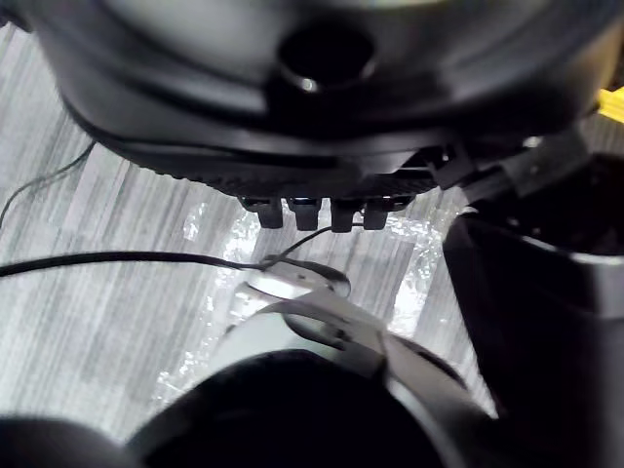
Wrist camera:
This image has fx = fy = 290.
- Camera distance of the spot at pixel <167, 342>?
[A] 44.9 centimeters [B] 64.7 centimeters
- B
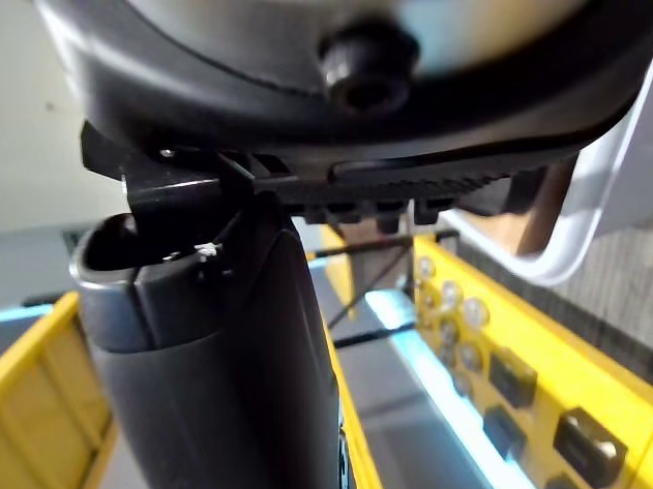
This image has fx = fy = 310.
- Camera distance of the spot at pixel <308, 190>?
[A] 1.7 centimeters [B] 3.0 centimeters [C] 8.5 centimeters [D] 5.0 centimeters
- C
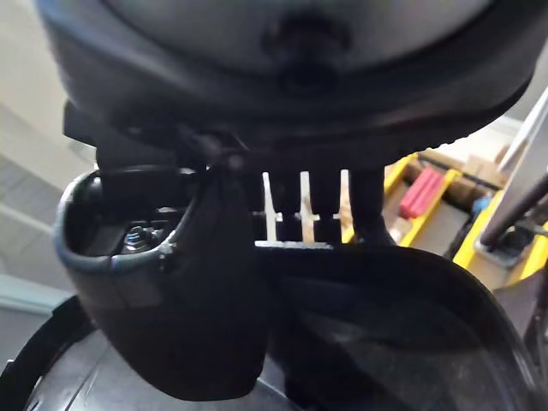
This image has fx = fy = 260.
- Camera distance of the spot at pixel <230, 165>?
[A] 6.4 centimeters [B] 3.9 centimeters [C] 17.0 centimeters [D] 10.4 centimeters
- A
